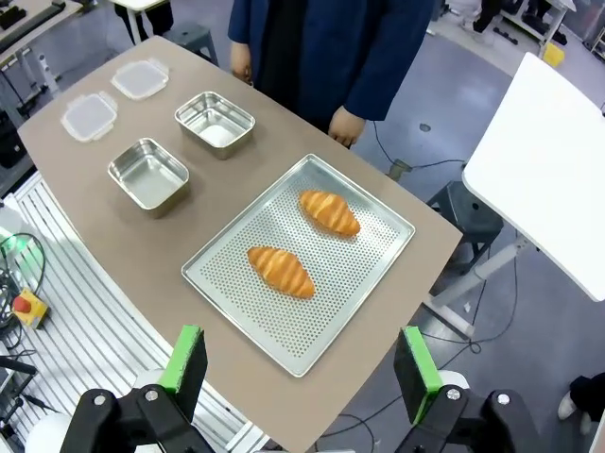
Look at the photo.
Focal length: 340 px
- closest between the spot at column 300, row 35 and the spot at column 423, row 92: The spot at column 300, row 35.
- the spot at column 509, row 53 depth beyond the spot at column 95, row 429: 2.89 m.
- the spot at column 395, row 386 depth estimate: 1.38 m.
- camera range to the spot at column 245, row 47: 0.92 m.
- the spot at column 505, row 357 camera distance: 1.46 m.
